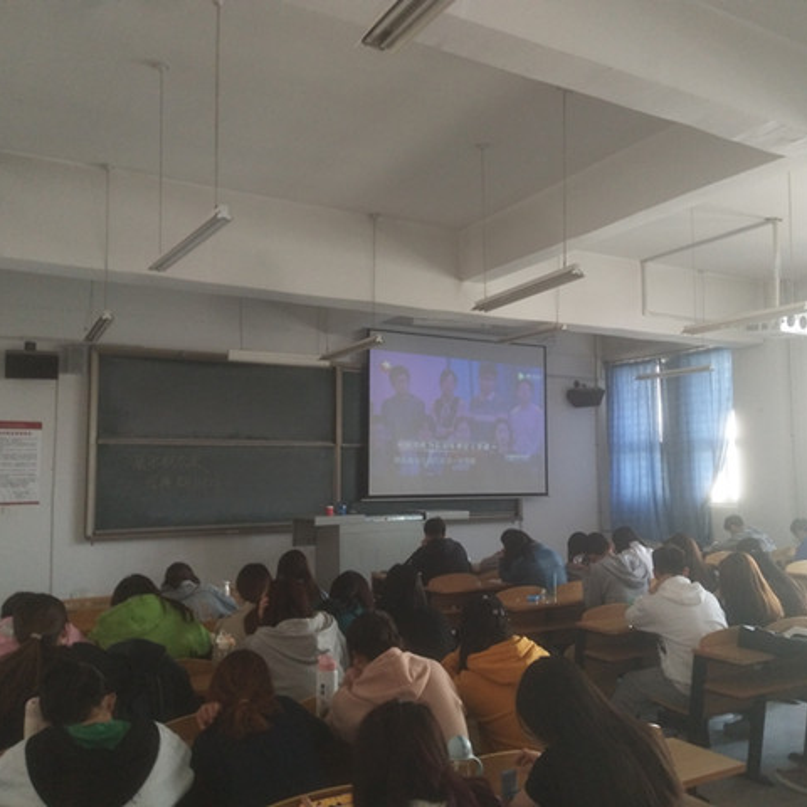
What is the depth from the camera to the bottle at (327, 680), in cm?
310.9
